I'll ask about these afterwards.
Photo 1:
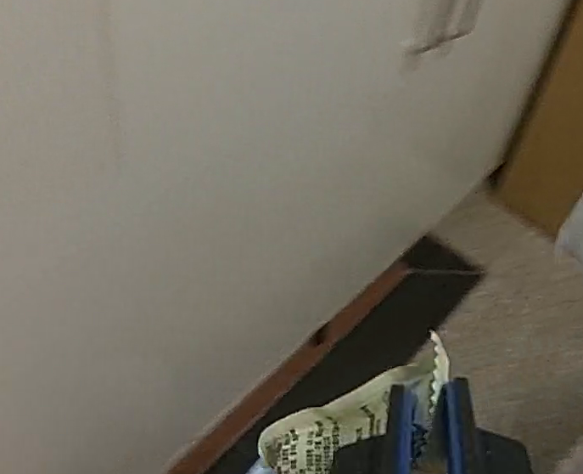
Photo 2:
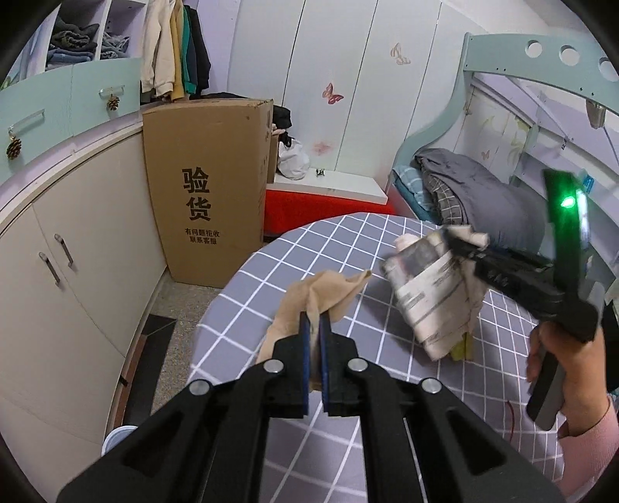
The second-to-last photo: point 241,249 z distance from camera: 51 centimetres
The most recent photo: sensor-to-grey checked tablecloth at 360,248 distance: 32 centimetres
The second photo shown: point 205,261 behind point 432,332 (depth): 78 centimetres
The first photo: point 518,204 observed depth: 112 centimetres
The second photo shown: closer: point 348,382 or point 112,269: point 348,382
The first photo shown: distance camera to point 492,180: 117 centimetres
